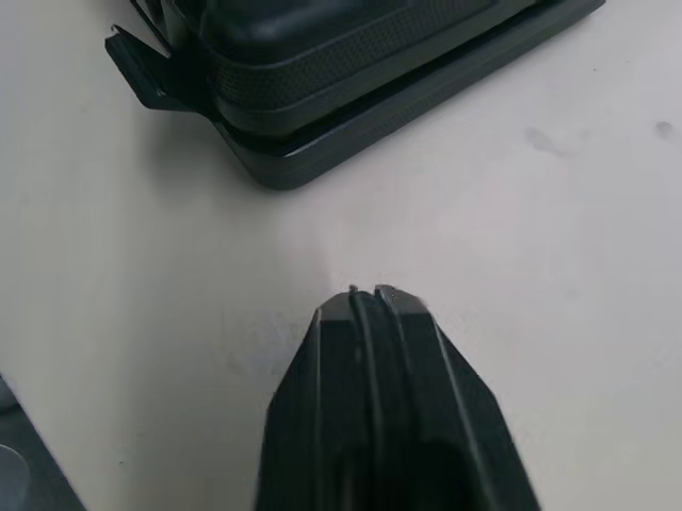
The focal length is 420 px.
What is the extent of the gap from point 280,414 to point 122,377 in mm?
90

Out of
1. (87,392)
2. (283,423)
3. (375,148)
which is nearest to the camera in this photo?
(283,423)

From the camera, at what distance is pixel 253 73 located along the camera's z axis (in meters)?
0.100

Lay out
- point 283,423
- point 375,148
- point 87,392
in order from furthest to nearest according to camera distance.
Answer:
point 375,148 → point 87,392 → point 283,423

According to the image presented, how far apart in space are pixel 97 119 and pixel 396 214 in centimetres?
11.6

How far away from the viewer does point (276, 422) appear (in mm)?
61

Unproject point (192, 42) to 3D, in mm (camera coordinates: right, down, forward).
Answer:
(-39, -56, 109)

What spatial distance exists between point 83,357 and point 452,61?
154 millimetres

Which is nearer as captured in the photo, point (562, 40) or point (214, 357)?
point (214, 357)

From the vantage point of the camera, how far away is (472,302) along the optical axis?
13.6cm

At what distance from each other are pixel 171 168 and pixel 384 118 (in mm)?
77

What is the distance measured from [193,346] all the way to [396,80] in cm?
10.6

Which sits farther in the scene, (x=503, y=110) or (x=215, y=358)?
(x=503, y=110)

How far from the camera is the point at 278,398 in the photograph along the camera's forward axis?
0.210ft

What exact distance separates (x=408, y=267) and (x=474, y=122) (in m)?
0.068

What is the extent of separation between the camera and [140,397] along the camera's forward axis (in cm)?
12.6

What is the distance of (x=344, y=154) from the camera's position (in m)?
0.145

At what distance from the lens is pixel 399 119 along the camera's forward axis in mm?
149

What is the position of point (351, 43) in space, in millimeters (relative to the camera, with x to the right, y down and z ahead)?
(3, -54, 105)

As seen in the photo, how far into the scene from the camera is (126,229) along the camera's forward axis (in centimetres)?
14.2

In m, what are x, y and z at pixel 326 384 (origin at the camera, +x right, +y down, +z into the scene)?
(-0.002, 0.019, 0.061)

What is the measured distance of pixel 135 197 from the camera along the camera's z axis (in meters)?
0.145
